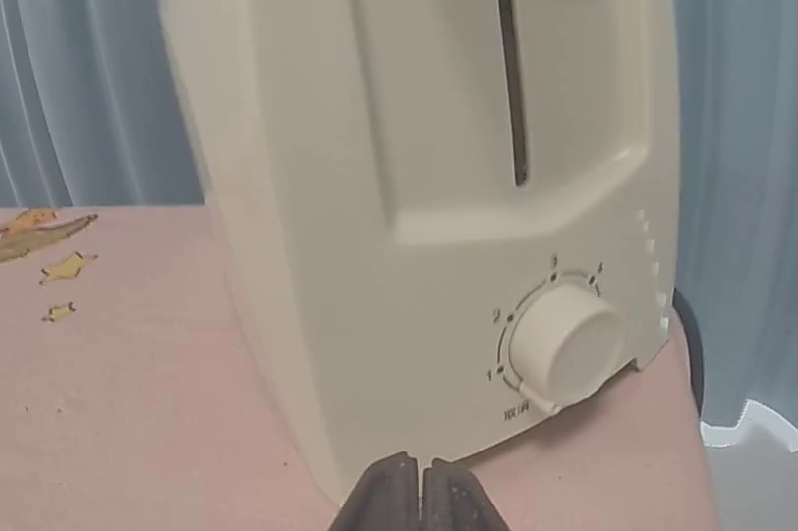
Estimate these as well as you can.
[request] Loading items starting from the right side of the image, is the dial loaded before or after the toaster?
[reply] before
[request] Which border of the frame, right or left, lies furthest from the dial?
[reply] left
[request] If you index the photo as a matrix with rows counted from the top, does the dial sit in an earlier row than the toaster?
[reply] no
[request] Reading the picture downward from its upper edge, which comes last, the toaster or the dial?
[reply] the dial
